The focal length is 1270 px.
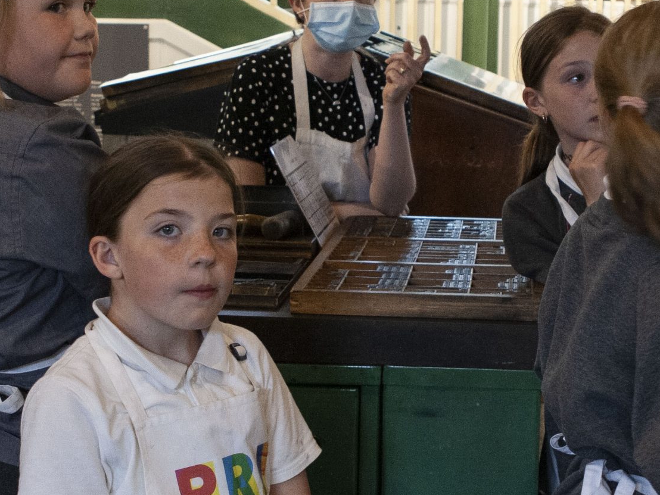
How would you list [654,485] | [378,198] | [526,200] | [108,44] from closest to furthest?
[654,485] → [526,200] → [378,198] → [108,44]

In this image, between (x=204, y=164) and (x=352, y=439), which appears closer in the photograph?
(x=204, y=164)

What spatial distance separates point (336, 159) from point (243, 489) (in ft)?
4.43

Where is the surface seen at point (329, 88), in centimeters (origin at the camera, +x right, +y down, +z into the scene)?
(0, -35, 275)

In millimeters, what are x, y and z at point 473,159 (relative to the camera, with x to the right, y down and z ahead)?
(452, -277, 3964)

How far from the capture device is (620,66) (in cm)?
139

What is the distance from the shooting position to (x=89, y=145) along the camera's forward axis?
1.54m

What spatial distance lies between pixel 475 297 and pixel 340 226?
29.2 inches

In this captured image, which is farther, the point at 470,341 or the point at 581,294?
the point at 470,341

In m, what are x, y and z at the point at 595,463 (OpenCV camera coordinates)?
(0.29, 0.23, 1.38)

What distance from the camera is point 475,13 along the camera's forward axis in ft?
18.8

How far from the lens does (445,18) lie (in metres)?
6.58

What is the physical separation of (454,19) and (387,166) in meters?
4.11

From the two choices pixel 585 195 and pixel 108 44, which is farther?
pixel 108 44

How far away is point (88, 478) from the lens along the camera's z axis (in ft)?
4.55

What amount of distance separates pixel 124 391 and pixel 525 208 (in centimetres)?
77

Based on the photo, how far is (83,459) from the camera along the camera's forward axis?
1386 mm

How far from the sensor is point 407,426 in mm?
1862

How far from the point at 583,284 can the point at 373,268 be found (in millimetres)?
698

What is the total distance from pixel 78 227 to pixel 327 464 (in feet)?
1.92

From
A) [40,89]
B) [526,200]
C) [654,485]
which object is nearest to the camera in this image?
[654,485]

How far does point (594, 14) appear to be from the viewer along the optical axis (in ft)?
6.95

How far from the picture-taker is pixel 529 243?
1.93 metres
